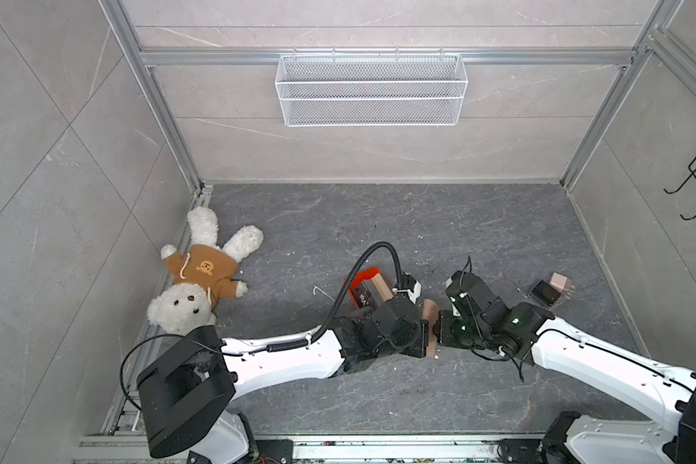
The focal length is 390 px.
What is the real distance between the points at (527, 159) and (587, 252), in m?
0.326
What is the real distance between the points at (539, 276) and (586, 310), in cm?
13.2
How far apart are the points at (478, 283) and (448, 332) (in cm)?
14.9
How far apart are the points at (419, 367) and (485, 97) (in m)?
0.710
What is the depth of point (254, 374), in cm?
46.6
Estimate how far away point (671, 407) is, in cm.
43.0
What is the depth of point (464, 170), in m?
1.234
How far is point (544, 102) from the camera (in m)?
1.062
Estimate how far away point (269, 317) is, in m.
0.945
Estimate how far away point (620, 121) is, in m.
1.038
